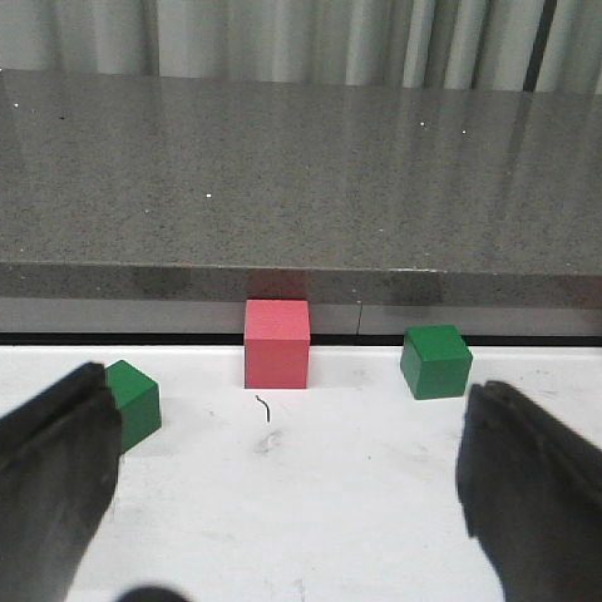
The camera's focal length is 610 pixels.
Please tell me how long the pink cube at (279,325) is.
around 0.083 metres
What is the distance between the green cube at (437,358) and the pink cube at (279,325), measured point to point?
around 0.145 metres
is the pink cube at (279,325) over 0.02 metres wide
yes
